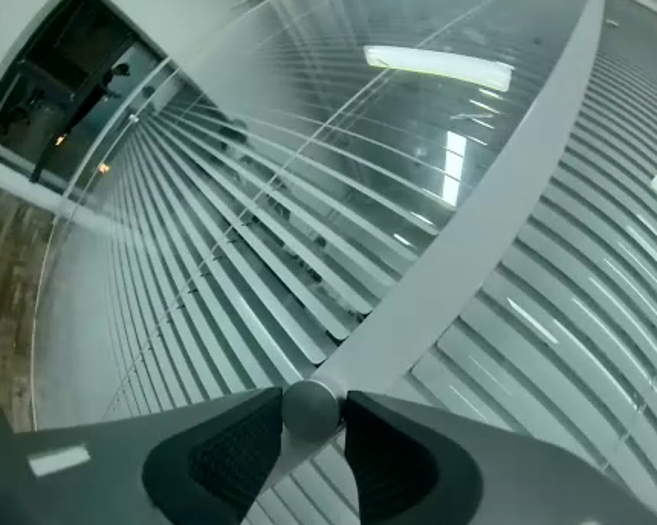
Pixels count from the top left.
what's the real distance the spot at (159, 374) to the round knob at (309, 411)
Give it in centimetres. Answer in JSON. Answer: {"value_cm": 22.3}
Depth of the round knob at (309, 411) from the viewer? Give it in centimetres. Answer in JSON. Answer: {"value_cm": 9.6}
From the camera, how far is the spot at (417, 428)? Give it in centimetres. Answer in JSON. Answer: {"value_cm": 5.5}
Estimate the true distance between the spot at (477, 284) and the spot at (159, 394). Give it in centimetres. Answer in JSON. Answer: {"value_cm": 31.4}
